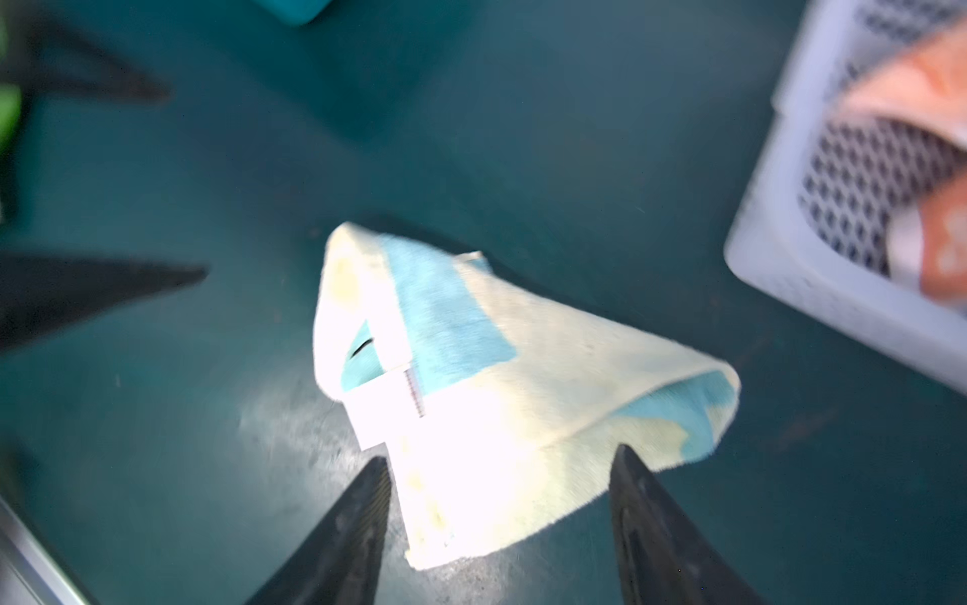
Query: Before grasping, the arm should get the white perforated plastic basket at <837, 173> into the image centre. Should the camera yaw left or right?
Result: Right
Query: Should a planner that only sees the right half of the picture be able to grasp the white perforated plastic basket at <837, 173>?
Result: Yes
